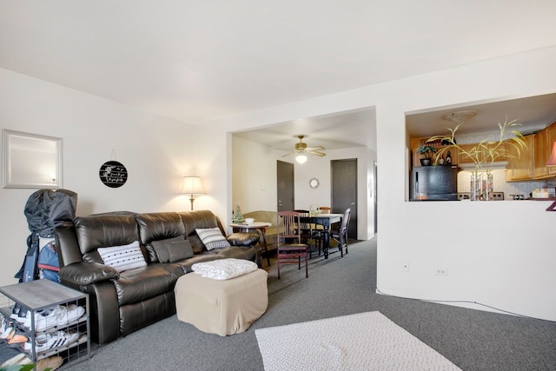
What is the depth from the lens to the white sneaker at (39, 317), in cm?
198.2
